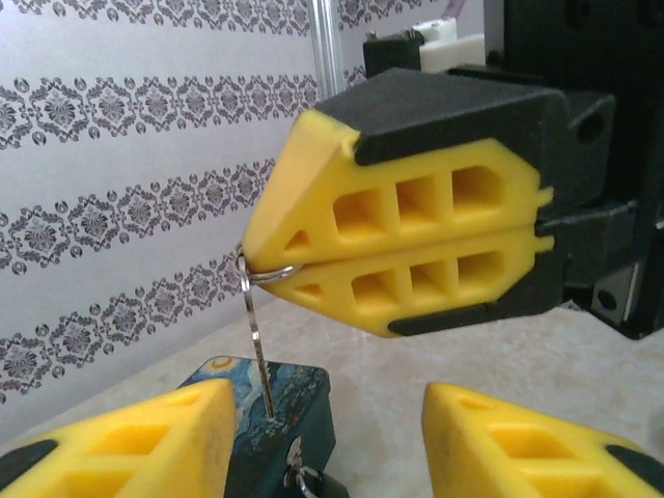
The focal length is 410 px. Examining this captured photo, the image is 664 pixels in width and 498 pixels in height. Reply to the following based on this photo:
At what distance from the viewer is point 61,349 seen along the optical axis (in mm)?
487

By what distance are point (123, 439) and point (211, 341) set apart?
21.69 inches

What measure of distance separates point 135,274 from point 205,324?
0.451 feet

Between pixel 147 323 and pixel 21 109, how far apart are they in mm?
296

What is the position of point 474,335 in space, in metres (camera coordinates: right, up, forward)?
(0.191, -0.106, 0.520)

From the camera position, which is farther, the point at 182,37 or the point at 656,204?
the point at 182,37

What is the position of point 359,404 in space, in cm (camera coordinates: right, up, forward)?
(3.6, -15.8, 42.4)

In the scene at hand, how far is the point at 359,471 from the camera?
342 mm

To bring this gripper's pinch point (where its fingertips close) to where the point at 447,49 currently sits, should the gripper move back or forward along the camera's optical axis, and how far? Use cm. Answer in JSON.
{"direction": "forward", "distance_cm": 6.3}

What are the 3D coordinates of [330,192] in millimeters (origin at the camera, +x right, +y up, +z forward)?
(1, 12, 79)

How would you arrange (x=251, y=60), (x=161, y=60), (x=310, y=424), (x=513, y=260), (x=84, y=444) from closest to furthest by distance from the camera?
1. (x=84, y=444)
2. (x=513, y=260)
3. (x=310, y=424)
4. (x=161, y=60)
5. (x=251, y=60)

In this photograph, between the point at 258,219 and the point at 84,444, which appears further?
the point at 258,219

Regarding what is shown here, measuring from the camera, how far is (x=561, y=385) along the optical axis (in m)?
0.410

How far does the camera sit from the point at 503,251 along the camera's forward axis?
8.5 centimetres

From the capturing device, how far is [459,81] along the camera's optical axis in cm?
8.7

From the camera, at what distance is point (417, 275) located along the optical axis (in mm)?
98

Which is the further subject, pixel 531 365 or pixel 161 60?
pixel 161 60

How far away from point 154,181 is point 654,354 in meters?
0.636

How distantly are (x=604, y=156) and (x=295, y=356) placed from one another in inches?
19.24

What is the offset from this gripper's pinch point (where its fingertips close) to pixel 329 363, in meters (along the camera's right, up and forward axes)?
(0.004, -0.103, 0.412)

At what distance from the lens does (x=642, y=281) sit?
0.334 ft

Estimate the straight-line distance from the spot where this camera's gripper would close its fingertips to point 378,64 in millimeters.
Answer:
133

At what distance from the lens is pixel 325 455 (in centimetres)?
35.1

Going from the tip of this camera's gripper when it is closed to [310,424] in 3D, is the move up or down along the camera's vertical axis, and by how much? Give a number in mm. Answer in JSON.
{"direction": "down", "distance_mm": 100}

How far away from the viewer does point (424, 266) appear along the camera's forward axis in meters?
0.095

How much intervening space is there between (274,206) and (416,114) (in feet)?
0.117

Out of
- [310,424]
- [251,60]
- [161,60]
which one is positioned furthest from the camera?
[251,60]
